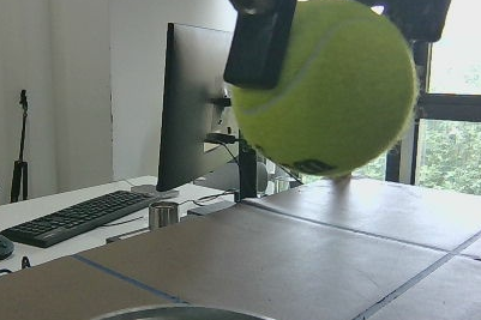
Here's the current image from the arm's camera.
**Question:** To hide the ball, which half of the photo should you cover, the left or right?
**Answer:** right

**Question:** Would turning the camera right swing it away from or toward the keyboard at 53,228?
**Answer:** away from

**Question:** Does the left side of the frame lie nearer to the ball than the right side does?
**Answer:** no

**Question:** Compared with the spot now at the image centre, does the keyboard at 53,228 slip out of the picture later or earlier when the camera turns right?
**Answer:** earlier

